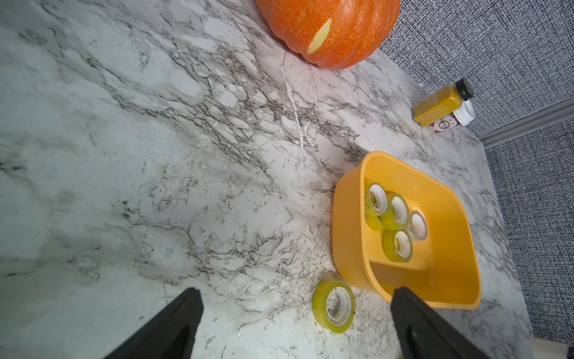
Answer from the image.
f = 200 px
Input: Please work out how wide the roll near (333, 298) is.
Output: Probably around 4.9 centimeters.
